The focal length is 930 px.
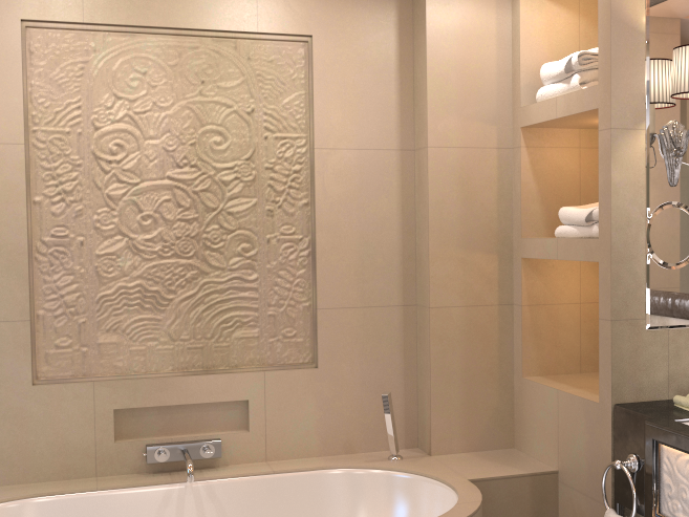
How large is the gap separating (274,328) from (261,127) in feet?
2.61

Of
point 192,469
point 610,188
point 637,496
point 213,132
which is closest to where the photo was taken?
point 637,496

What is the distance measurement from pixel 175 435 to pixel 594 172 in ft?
6.52

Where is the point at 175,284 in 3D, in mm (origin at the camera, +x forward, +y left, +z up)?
(3625, 647, -101)

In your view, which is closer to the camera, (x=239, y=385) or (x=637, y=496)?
(x=637, y=496)

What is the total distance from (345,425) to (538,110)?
1.47 m

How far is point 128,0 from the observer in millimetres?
3526

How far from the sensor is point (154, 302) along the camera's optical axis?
3.60 m

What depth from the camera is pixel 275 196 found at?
3.71 metres

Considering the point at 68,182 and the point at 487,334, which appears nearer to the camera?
the point at 68,182

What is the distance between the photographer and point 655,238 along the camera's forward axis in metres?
3.10

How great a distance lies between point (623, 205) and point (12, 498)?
7.65 feet

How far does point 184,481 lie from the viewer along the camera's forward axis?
347 centimetres

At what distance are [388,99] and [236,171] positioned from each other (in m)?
0.69

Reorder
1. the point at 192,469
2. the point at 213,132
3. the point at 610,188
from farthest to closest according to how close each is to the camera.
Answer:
the point at 213,132 > the point at 192,469 > the point at 610,188

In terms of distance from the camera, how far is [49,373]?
11.5ft

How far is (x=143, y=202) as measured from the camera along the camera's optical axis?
3.58m

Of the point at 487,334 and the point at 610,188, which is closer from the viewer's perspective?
the point at 610,188

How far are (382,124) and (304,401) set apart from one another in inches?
45.8

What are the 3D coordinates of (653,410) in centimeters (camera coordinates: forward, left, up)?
(294, -100, -49)

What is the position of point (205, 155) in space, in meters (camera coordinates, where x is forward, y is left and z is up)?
(3.64, 0.54, 0.40)

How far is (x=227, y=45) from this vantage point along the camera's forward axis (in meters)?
3.65

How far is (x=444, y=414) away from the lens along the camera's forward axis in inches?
147
